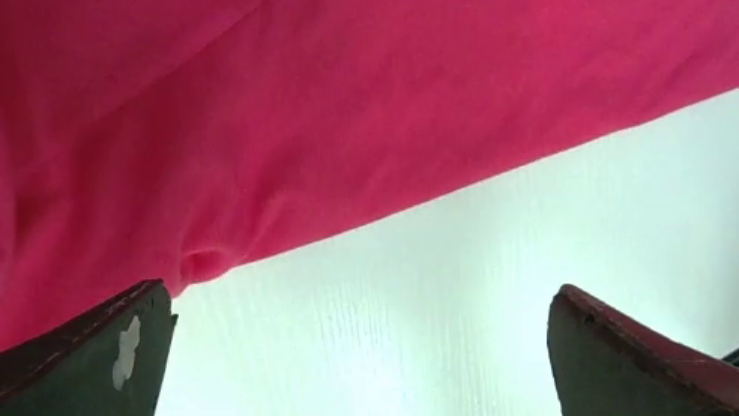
The red t-shirt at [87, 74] lies ahead of the gripper tips, along the gripper axis, by six centimetres.
Aligning the TCP with the red t-shirt requires a shift to the left.
